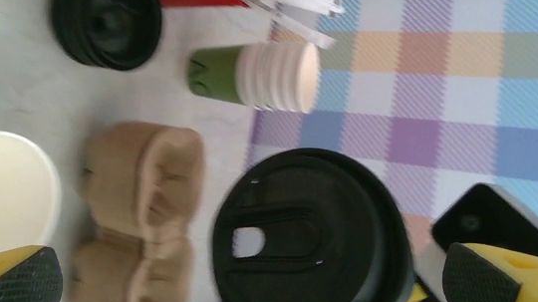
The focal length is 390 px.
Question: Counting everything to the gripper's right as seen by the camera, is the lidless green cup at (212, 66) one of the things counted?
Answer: no

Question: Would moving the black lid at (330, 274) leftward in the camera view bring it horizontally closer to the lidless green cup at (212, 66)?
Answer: yes

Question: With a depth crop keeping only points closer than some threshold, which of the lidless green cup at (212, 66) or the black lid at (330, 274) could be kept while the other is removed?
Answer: the black lid

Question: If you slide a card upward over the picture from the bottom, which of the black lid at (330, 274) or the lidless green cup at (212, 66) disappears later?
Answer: the lidless green cup

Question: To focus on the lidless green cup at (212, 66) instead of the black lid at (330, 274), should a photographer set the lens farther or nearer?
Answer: farther

